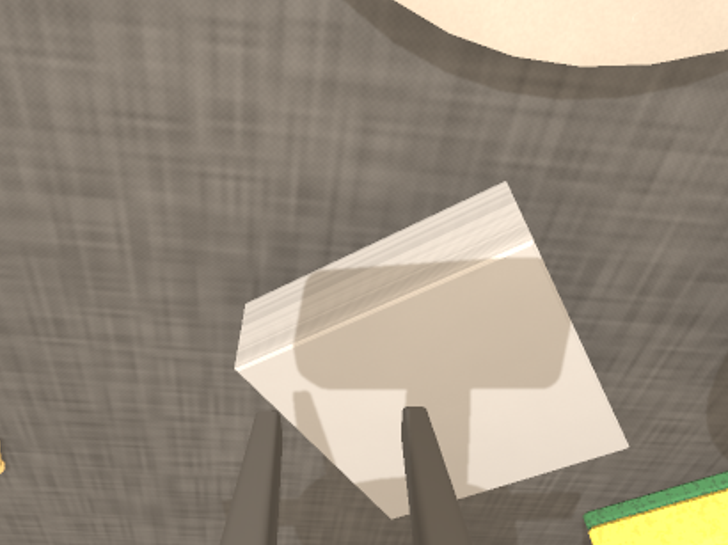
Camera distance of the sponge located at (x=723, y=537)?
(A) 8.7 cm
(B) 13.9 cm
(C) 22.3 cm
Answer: C
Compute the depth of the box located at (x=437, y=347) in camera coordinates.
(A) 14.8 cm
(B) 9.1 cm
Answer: A
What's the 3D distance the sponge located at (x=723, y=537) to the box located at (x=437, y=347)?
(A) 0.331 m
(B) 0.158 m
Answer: B
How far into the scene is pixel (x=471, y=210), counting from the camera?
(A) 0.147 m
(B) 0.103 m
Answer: A
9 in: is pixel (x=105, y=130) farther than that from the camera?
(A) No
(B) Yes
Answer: A
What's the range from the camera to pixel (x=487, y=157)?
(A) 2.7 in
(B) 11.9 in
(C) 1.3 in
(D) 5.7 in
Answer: D
